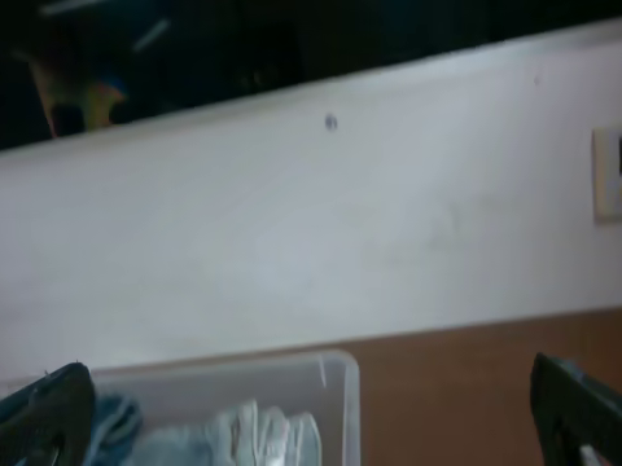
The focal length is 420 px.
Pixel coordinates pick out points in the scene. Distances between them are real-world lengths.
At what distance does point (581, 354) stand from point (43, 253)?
31.01 inches

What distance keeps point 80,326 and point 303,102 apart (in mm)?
515

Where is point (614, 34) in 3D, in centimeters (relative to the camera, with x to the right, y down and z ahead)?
(38.7, -25.4, 54.6)

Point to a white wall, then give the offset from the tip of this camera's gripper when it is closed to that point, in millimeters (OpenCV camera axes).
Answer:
(298, 233), offset (-15, -34, 533)

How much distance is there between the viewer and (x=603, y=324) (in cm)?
58.5

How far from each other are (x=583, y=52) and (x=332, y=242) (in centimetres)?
41.1

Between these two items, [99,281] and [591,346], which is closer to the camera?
[591,346]

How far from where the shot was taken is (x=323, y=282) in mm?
643

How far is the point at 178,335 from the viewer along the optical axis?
2.225 ft

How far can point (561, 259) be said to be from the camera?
612 millimetres

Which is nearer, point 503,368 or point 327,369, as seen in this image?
point 327,369

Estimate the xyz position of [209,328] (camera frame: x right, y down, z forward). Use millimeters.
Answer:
(-164, 153, 671)

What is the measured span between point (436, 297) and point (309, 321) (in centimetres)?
19.6

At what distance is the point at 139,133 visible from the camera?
611 mm

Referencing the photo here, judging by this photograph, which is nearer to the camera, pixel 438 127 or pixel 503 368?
pixel 503 368

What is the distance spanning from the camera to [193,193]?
62.3 cm

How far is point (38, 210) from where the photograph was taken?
2.120 feet

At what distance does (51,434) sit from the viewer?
0.248 ft
